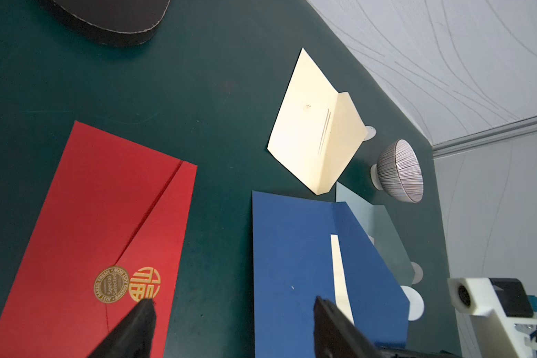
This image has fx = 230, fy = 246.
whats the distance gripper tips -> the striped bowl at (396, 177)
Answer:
40.6 centimeters
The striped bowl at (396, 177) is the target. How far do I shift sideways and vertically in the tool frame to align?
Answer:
right by 27.2 centimeters and down by 8.4 centimeters
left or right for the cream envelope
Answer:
right
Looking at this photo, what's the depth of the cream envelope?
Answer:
38.3 centimeters
